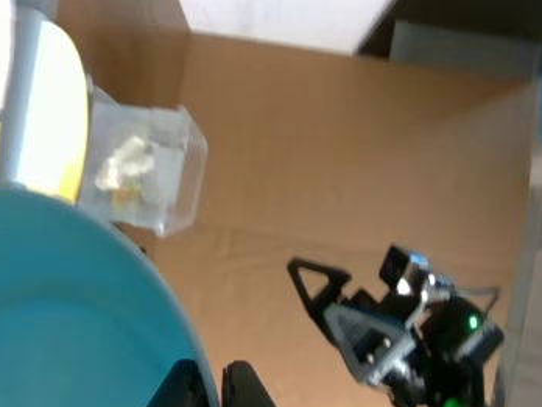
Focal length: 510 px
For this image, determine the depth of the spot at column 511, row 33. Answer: about 45.3 inches
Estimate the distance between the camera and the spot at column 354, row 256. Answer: about 44.4 inches
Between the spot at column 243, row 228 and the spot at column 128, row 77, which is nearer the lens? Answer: the spot at column 128, row 77
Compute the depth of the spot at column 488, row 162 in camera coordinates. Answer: about 44.7 inches
